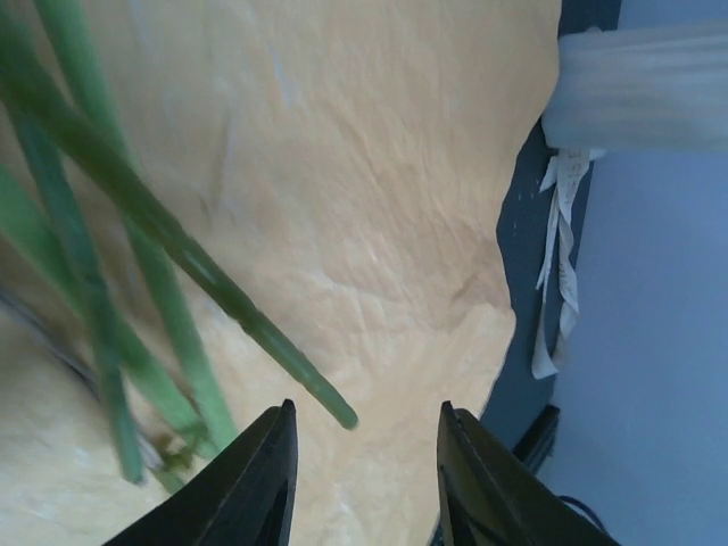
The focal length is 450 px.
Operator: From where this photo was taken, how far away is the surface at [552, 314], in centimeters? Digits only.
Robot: 47.7
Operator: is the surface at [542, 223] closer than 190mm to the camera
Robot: no
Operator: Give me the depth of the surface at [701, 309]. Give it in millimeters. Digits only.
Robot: 527
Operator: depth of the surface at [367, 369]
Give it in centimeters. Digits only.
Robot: 18.1
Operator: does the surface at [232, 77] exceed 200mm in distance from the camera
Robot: no
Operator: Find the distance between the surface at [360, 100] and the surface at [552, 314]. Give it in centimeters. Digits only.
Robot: 39.4
